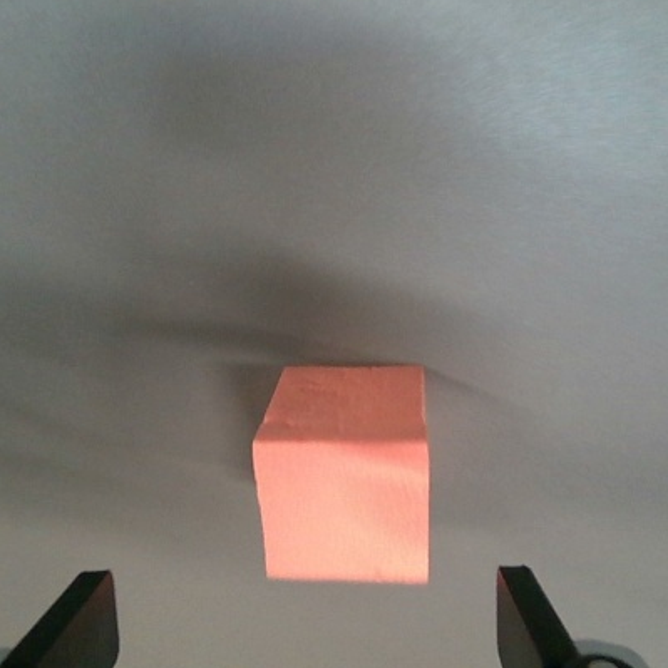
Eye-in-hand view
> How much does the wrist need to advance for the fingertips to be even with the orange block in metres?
0.049
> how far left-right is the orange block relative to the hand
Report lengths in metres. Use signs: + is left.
-0.008
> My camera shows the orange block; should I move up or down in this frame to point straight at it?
up
